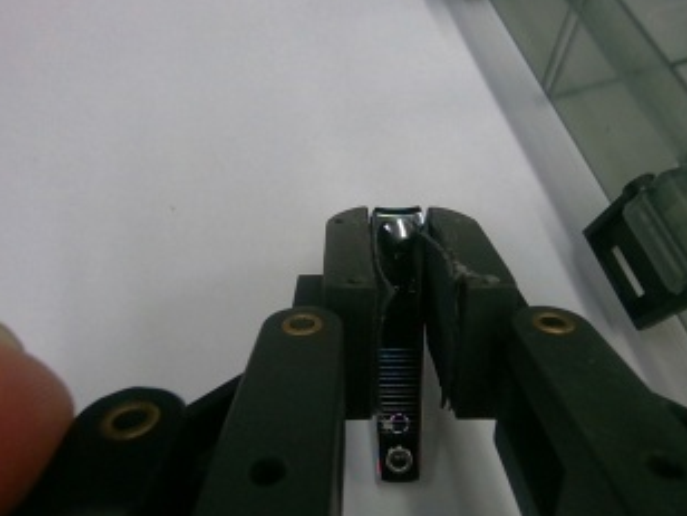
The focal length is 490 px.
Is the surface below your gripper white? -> Yes, it's white.
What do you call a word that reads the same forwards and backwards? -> A word that reads the same in both directions is called a palindrome.
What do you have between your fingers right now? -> I have a shiny nail clipper between my fingers.
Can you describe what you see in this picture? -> A black two-fingered gripper is closed around a shiny nail clipper above a pale surface, with a rounded pinkish shape at the left edge and a dark object with a clear part at the right.
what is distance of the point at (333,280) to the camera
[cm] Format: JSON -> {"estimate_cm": 8.1}
